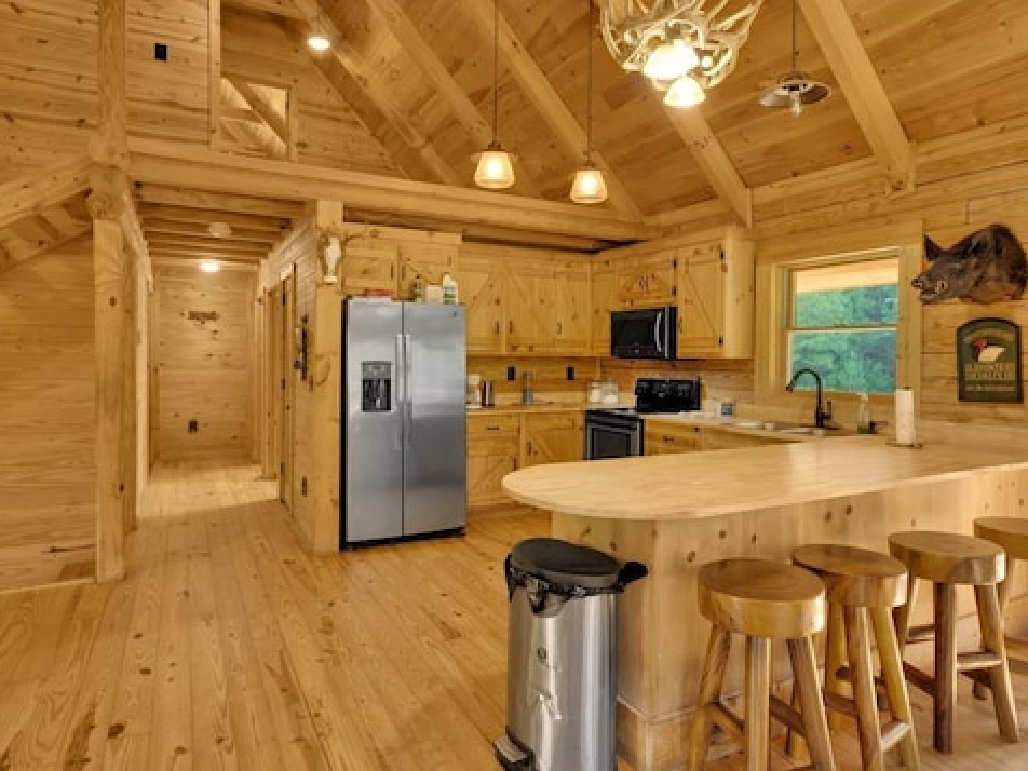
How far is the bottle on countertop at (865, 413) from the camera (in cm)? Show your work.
Endpoints: (865, 393), (865, 433)
Actual size ≈ 24.9 cm
Size in pixels = 433 − 393 = 40 px
Focal length ≈ 620 px
Distance from the camera = focal length × actual size ÷ size in pixels = 620 × 24.9 ÷ 40 = 385.9 cm
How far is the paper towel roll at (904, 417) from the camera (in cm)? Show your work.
Endpoints: (904, 387), (905, 446)
Actual size ≈ 29.6 cm
Size in pixels = √((905 − 904)² + (446 − 387)²) = 59 px
Distance from the camera = focal length × actual size ÷ size in pixels = 620 × 29.6 ÷ 59 = 311.1 cm
